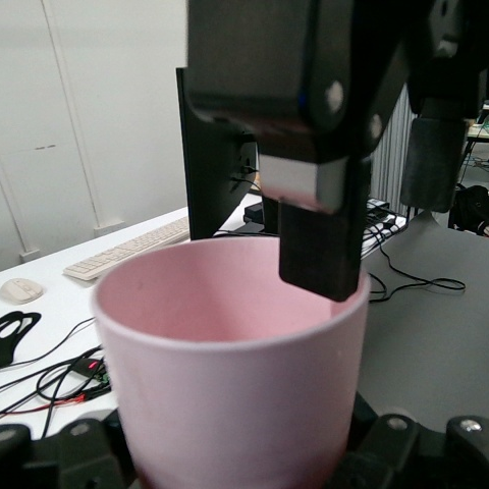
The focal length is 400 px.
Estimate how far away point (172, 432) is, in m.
0.083
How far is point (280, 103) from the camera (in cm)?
7.8
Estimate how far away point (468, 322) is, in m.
0.742
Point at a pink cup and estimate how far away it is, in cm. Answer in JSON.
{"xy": [233, 364], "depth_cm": 7.4}
